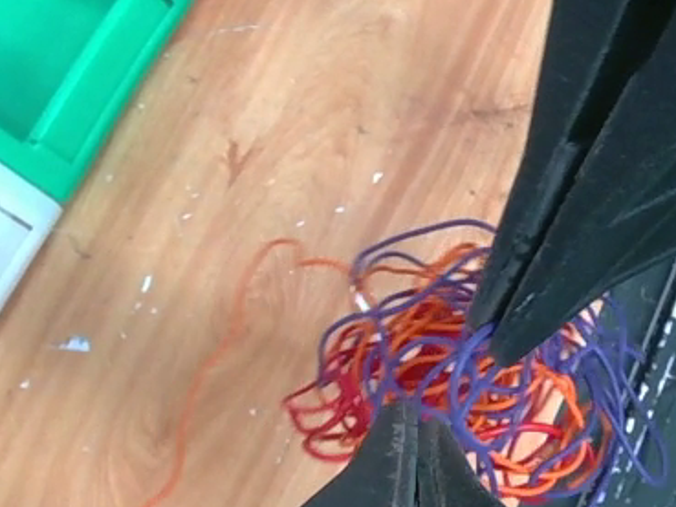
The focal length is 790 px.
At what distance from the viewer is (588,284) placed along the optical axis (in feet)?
0.494

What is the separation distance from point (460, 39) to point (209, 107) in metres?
0.140

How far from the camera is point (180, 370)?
1.248ft

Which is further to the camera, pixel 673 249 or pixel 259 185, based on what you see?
pixel 259 185

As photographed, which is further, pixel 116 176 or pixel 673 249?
pixel 116 176

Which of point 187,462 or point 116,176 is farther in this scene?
point 116,176

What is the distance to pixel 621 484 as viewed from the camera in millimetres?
392

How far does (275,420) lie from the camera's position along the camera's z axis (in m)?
0.380

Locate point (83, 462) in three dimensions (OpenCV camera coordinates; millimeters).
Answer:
(-116, 96, 366)

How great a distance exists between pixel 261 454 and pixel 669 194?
0.913 ft

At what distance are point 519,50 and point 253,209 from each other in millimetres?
172

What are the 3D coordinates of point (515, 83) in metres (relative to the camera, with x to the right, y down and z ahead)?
(0.098, -0.093, 0.435)

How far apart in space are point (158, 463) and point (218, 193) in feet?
0.438

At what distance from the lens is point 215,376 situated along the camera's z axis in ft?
1.252

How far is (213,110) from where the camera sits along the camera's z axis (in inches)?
16.20

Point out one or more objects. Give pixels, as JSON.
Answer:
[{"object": "lone orange strand", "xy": [184, 409]}]

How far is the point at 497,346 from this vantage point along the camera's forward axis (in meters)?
0.153

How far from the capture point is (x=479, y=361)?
165 millimetres
